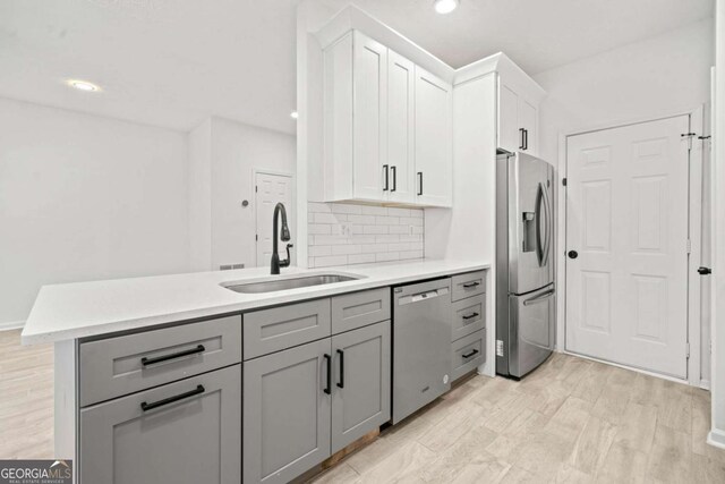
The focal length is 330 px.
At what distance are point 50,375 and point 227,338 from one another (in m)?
2.63

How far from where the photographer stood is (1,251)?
393 cm

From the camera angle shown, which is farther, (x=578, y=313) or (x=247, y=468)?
(x=578, y=313)

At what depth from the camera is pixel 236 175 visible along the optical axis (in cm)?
499

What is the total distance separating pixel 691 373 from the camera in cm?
252

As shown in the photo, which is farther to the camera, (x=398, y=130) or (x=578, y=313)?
(x=578, y=313)

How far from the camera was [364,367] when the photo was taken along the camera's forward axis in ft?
5.55

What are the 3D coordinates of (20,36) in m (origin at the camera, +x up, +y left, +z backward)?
(1.71, 2.85, -2.76)

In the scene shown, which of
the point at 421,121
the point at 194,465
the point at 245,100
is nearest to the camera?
the point at 194,465

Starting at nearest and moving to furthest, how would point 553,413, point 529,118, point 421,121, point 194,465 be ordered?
point 194,465
point 553,413
point 421,121
point 529,118

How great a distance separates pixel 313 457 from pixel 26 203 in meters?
4.93

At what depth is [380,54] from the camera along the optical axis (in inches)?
89.3

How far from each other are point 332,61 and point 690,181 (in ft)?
9.30

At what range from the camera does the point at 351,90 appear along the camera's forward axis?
7.08ft

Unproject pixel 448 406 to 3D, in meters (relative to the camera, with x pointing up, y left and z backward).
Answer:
(-1.09, -0.57, -2.20)

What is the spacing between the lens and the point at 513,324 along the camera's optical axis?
2.56 metres

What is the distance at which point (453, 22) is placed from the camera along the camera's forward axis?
8.44 ft

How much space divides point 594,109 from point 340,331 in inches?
121

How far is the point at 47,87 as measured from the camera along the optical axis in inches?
146

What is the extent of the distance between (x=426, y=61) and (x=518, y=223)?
1.45 m

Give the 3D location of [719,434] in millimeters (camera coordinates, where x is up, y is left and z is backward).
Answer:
(-1033, -1917, -1771)

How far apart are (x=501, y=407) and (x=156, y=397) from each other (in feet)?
6.66

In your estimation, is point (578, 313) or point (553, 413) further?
point (578, 313)
